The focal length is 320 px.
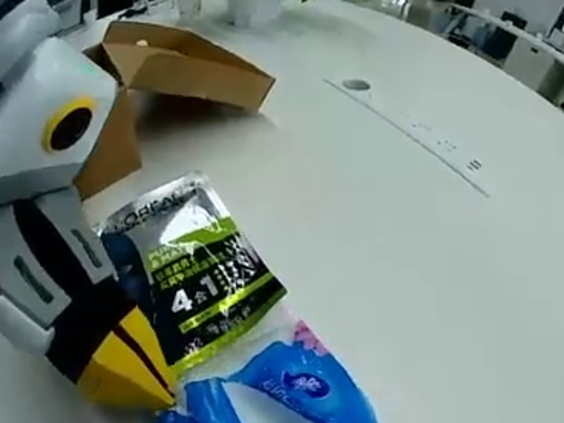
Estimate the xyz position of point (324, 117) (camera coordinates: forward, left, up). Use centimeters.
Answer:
(37.6, -4.4, 11.4)

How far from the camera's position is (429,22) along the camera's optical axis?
370.0 cm

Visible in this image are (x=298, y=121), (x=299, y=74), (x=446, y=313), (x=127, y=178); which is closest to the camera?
(x=446, y=313)

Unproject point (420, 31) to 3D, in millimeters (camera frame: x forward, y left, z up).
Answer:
(866, -380, 610)

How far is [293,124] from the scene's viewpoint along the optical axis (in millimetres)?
362

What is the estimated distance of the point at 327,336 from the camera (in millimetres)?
190

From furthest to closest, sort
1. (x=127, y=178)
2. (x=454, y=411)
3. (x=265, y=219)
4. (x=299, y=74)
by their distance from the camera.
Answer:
(x=299, y=74)
(x=127, y=178)
(x=265, y=219)
(x=454, y=411)

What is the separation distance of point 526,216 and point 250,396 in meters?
0.33

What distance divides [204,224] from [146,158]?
5.15 inches

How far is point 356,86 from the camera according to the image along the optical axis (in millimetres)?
451

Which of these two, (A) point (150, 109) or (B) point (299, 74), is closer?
(A) point (150, 109)

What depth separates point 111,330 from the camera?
5.00 inches

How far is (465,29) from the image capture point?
345.5 cm

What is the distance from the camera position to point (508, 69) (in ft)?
7.42

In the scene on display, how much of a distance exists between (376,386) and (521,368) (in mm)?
116

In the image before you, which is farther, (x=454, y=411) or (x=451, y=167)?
(x=451, y=167)

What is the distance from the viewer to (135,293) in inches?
8.21

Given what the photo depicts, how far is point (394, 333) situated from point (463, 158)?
25.2 centimetres

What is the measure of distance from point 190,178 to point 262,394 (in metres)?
0.21

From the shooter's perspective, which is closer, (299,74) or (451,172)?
(451,172)

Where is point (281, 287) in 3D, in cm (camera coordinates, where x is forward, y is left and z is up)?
(20.3, 0.1, -4.8)

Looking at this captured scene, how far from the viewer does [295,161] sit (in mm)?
312

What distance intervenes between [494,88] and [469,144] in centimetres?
34.9
